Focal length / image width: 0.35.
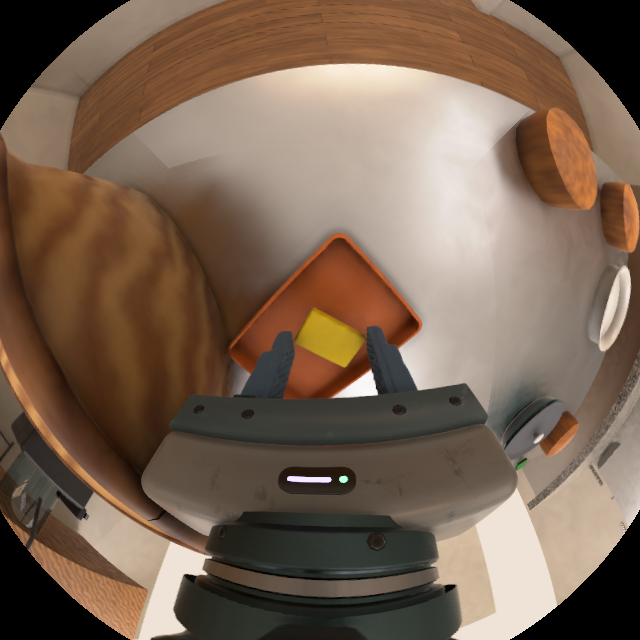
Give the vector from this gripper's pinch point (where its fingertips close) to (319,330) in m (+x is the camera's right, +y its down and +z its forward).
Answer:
(-0.008, -0.008, -0.006)

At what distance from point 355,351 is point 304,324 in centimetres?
4.2

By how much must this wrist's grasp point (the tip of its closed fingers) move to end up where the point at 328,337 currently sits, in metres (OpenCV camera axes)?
(-0.001, -0.003, -0.004)

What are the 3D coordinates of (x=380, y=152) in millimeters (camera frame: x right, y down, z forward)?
(46, -128, 134)

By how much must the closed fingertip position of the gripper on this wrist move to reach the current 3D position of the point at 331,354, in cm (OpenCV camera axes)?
(0.1, 1.0, 0.1)

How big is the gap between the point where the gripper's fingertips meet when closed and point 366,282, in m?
0.054

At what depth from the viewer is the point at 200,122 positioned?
123 mm

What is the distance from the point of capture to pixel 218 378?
172 millimetres

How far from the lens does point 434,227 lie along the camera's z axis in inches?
6.06

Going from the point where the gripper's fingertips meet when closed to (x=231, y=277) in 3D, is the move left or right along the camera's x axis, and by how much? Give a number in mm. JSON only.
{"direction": "left", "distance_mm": 83}

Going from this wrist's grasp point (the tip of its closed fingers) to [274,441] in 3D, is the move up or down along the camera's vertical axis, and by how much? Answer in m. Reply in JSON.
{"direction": "down", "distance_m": 0.021}

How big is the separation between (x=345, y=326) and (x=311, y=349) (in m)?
0.030

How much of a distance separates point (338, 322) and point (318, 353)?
1.11 inches

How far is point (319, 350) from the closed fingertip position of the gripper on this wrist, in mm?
10

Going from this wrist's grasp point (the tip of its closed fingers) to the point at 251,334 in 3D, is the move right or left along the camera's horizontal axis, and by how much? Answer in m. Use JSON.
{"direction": "left", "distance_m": 0.069}

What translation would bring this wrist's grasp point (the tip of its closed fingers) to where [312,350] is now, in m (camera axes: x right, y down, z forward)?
(-0.013, 0.007, 0.001)

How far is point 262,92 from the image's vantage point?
0.371 feet

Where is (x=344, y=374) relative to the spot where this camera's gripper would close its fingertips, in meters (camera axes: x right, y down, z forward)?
(0.016, 0.036, 0.042)

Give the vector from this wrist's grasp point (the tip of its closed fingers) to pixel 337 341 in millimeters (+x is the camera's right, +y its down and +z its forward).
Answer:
(5, 0, -3)

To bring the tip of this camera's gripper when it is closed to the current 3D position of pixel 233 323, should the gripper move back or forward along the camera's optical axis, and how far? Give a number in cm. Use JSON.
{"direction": "forward", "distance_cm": 3.4}
